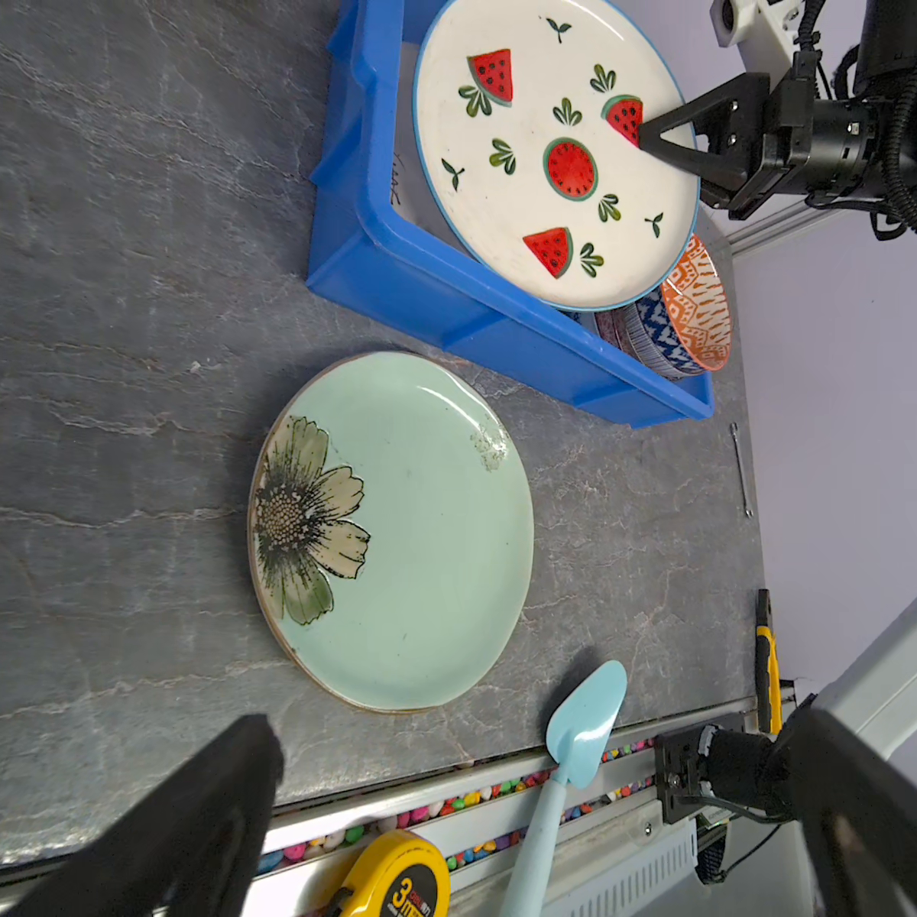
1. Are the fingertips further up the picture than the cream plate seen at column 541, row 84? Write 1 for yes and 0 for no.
0
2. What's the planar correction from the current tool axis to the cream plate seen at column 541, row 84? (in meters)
right 0.017 m and up 0.137 m
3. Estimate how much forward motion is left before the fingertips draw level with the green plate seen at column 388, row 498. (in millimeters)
roughly 213 mm
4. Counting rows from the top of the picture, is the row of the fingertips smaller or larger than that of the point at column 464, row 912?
smaller
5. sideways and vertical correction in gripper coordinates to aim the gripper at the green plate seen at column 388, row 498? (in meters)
left 0.080 m and down 0.080 m
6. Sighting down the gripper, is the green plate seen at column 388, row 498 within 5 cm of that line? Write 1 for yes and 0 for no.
0
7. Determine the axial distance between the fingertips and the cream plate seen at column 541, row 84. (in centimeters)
roughly 34.4 cm
